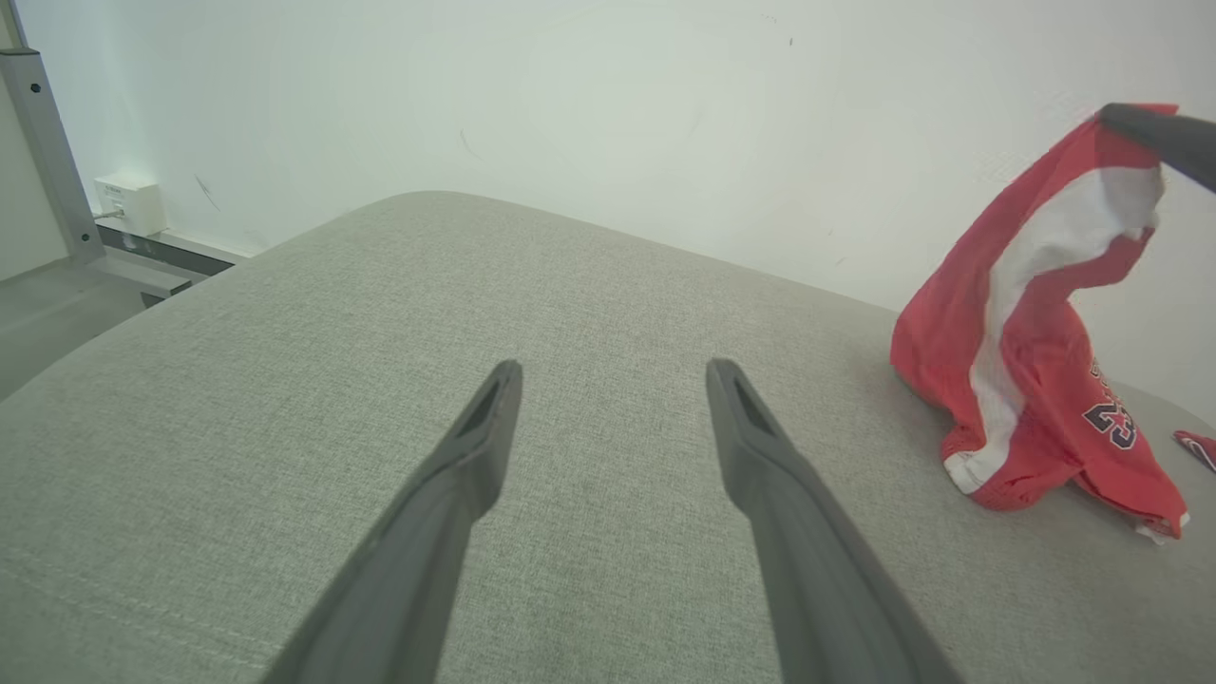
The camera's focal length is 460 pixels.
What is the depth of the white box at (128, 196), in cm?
79.4
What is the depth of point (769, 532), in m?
0.07
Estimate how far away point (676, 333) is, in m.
0.35
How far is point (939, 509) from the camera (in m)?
0.27
